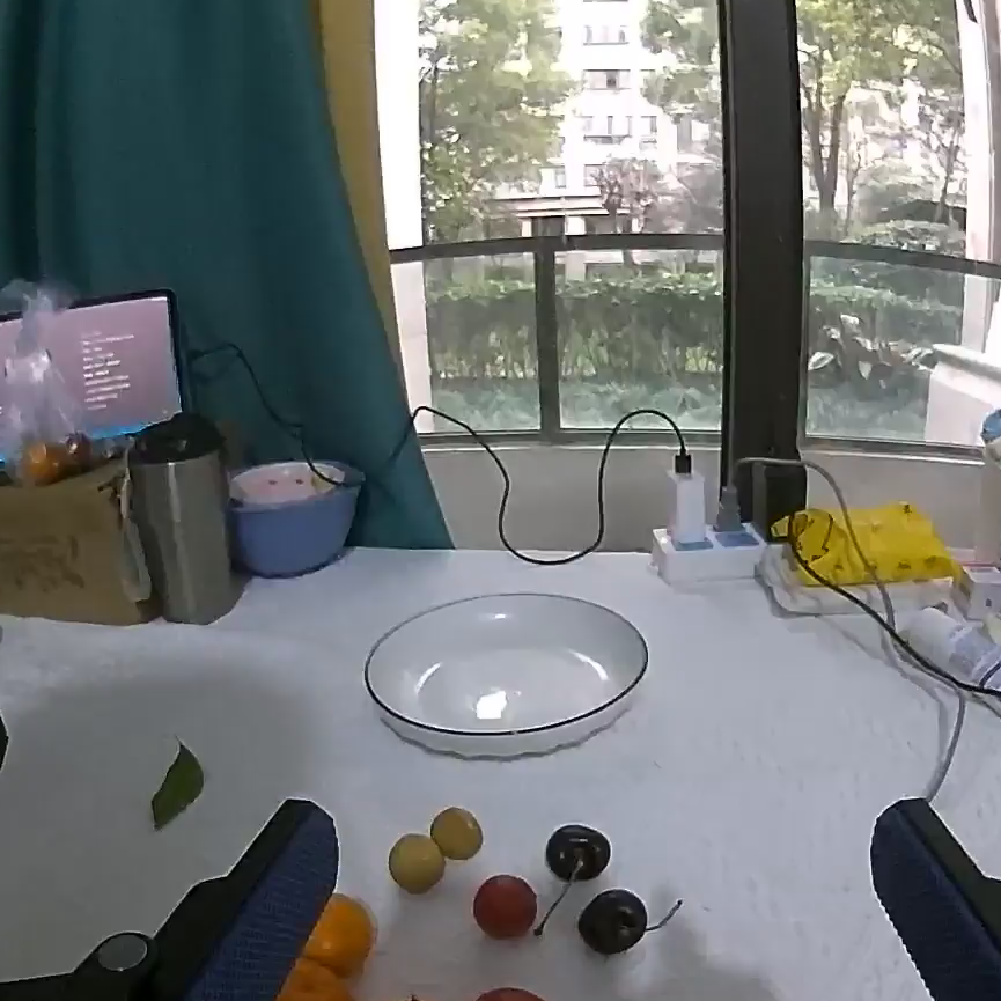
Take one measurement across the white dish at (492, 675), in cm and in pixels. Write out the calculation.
Physical size: about 17.6 cm
Edge pixels: (366, 675), (642, 675)
Apparent size = 642 - 366 = 276 px
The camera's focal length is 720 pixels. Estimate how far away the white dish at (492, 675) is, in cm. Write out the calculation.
Depth = focal length * physical size / apparent size = 720 * 17.6 / 276 = 45.9 cm
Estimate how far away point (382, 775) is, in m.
0.383
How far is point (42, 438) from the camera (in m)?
0.499
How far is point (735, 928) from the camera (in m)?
0.286
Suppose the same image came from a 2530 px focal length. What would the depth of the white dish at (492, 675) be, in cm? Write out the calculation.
Depth = focal length * physical size / apparent size = 2530 * 17.6 / 276 = 161.3 cm
